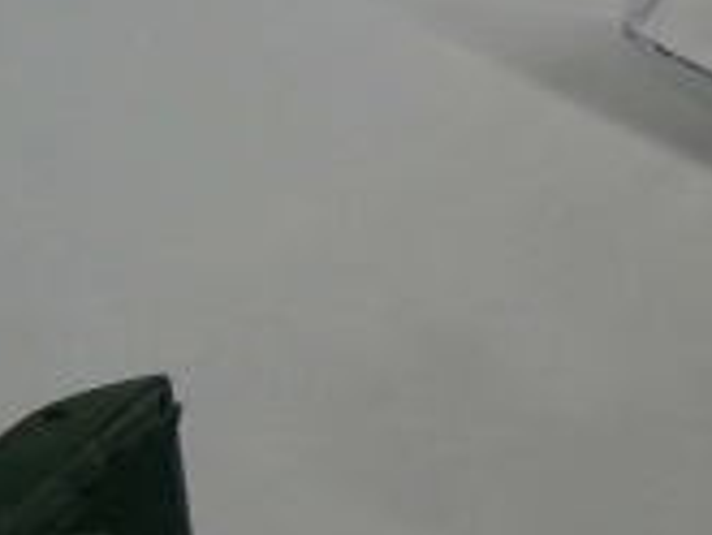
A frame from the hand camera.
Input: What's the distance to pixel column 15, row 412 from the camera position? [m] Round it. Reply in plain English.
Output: The camera sees pixel column 15, row 412 at a depth of 0.22 m.
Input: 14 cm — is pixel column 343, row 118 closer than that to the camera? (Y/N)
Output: N
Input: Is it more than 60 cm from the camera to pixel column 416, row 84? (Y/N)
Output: N
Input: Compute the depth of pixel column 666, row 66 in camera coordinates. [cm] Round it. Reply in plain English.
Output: Pixel column 666, row 66 sits 23 cm from the camera.
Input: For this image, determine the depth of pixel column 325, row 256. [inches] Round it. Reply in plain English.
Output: Relative to the camera, pixel column 325, row 256 sits at a depth of 9 in.
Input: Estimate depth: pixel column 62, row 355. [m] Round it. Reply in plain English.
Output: The distance between the lens and pixel column 62, row 355 is 0.23 m.
